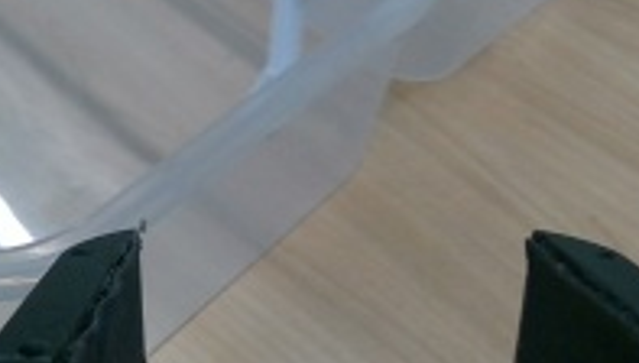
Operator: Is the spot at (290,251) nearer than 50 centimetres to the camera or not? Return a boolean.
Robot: True
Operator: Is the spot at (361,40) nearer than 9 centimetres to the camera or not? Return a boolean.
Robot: False
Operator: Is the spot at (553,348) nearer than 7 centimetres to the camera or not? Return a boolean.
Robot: False
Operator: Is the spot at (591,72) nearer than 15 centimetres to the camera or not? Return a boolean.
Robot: False
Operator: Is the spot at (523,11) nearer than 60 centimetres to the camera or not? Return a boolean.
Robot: True
